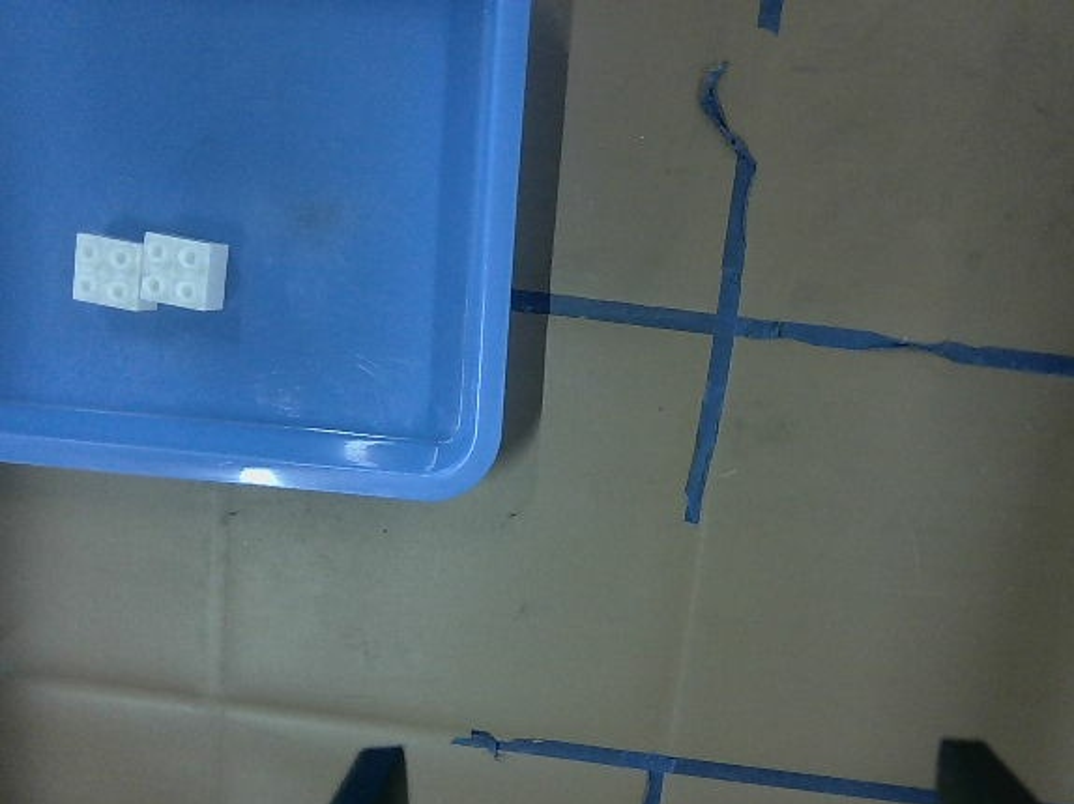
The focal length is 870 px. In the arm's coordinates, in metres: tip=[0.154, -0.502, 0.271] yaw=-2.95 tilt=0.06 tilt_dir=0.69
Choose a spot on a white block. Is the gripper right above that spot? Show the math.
White block: pixel (180, 270)
Spot straight below the gripper: (655, 485)
Error right in the picture: about -0.223 m
Error up in the picture: about 0.111 m
Picture right, in the arm's axes = (cos(yaw), sin(yaw)) = (cos(-2.95), sin(-2.95)) = (-0.982, -0.190)
Picture up, in the arm's axes = (-sin(yaw), cos(yaw)) = (0.190, -0.982)
Move = error right * picture right + error up * picture up = -0.223 * (-0.982, -0.190) + 0.111 * (0.190, -0.982) = (0.240, -0.067) m
Target = tip + move = (0.154, -0.502) + (0.240, -0.067) = (0.394, -0.569) m
Length of the move = sqrt(0.240^2 + (-0.067)^2) = 0.249 m
Lined up (within 0.02 m)? 0.249 >= 0.02, so no
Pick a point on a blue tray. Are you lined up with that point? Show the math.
Blue tray: pixel (333, 139)
Spot straight below the gripper: (655, 485)
Error right in the picture: about -0.150 m
Error up in the picture: about 0.172 m
Picture right, in the arm's axes = (cos(yaw), sin(yaw)) = (cos(-2.95), sin(-2.95)) = (-0.982, -0.190)
Picture up, in the arm's axes = (-sin(yaw), cos(yaw)) = (0.190, -0.982)
Move = error right * picture right + error up * picture up = -0.150 * (-0.982, -0.190) + 0.172 * (0.190, -0.982) = (0.180, -0.140) m
Target = tip + move = (0.154, -0.502) + (0.180, -0.140) = (0.334, -0.642) m
Length of the move = sqrt(0.180^2 + (-0.140)^2) = 0.228 m
Lined up (within 0.02 m)? 0.228 >= 0.02, so no
